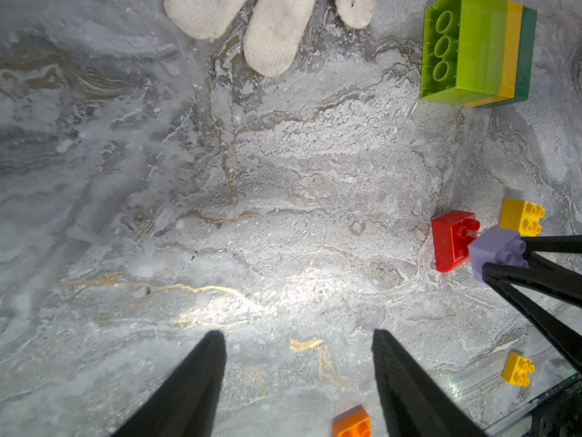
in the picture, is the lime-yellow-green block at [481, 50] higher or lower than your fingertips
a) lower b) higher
b
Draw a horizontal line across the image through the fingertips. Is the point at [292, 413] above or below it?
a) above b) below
b
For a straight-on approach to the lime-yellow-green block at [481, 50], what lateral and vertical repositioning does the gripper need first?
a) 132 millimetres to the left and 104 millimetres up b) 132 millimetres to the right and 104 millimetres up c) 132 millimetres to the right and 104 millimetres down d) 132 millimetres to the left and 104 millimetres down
b
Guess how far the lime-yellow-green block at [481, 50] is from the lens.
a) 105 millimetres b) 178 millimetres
b
